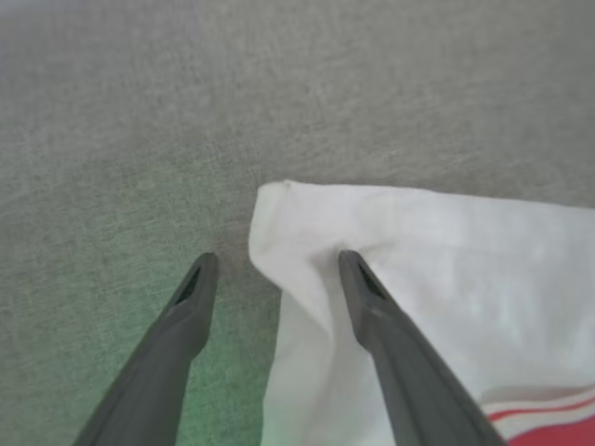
**Can you tell how far the surface at x=246, y=199 is from the camera in inches?**
4.9

**How far into the scene is the surface at x=498, y=246, counting from the camera in inches?**
5.0

**Estimate the distance from the camera to the surface at x=542, y=127. In inches, please.**
5.4

**How much distance separates the camera from the surface at x=149, y=86 in inches?**
5.0

